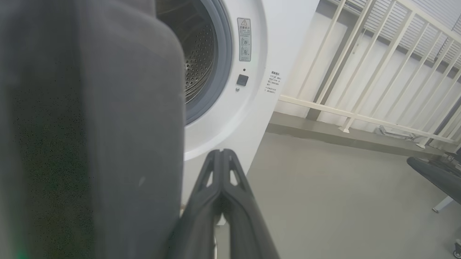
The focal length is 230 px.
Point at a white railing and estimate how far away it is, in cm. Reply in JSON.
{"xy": [405, 102], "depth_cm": 186.9}
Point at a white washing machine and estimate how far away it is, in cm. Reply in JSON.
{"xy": [236, 0], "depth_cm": 41.8}
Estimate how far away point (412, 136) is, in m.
2.057
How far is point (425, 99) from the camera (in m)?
1.915
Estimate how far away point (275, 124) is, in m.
1.540
